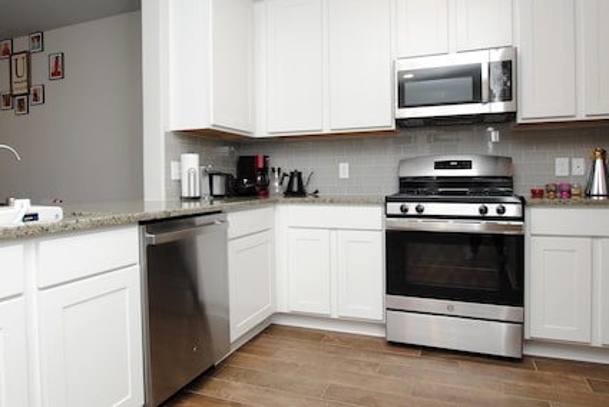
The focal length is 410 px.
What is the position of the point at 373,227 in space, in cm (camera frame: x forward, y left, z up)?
(269, -44, -15)

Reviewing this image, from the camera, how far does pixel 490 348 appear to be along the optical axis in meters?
2.41

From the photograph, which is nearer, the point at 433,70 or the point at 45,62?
the point at 433,70

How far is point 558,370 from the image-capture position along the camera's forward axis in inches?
90.2

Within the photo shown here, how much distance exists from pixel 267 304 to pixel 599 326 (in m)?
1.92

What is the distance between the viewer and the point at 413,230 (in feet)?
8.31

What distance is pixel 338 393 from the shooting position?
2.03 metres

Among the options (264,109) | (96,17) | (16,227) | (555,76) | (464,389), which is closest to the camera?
(16,227)

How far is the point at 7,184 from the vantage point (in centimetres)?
475

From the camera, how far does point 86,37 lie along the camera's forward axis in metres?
4.23

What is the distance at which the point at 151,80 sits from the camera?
8.56ft

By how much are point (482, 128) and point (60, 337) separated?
2787mm

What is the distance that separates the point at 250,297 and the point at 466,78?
1964mm

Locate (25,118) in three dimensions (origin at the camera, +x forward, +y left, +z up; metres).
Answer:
(4.59, 3.20, 0.98)

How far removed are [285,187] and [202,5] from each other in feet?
5.07

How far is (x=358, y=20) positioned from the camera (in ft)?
9.50

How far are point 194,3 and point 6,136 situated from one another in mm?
3586

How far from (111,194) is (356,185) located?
8.56ft

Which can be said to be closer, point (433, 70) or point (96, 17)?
point (433, 70)

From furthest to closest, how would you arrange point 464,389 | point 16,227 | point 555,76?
point 555,76
point 464,389
point 16,227

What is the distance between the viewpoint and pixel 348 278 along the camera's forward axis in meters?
2.76

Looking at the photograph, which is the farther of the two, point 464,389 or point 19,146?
point 19,146

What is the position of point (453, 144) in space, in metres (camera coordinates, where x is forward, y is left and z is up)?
(3.02, -1.09, 0.44)
